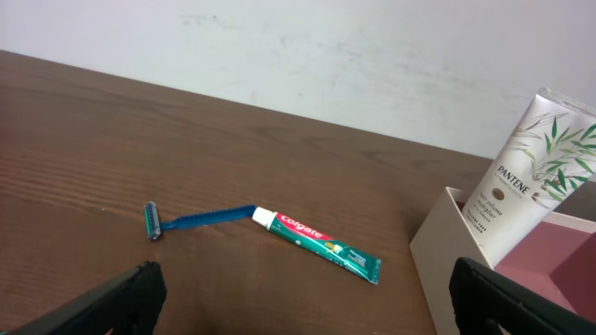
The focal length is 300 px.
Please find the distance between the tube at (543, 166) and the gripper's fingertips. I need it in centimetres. 23.8 cm
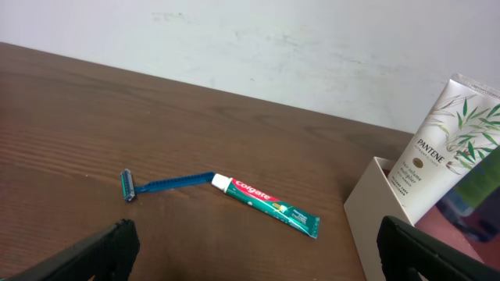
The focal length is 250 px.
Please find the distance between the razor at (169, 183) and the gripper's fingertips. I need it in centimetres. 25.2 cm
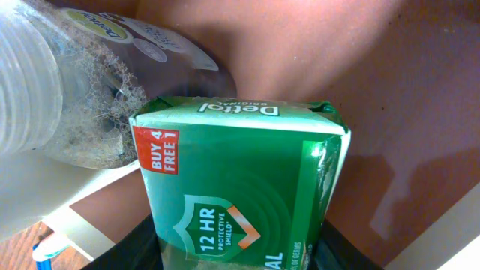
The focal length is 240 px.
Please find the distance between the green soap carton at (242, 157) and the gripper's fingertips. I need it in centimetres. 4.7 cm
